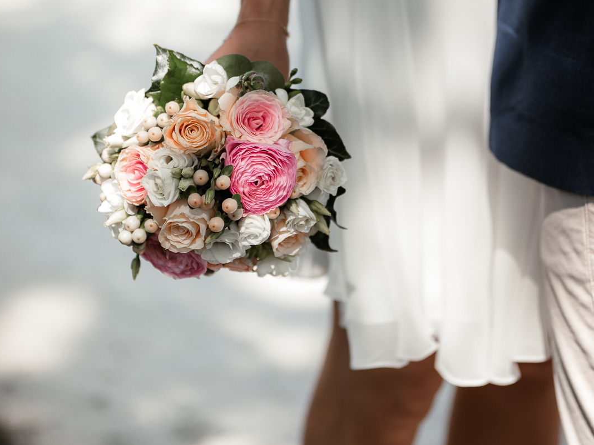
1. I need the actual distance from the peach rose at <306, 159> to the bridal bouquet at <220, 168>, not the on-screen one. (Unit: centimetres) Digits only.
8
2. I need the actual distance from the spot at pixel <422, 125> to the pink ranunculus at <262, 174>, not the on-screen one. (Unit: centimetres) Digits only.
34
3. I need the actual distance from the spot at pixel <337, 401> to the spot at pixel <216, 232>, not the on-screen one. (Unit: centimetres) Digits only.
43
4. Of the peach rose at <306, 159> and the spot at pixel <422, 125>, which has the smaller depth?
peach rose at <306, 159>
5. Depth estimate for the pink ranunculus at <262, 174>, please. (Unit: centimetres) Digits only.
135
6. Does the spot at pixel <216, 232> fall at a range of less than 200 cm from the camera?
Yes.
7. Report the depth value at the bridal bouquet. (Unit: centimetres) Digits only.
137
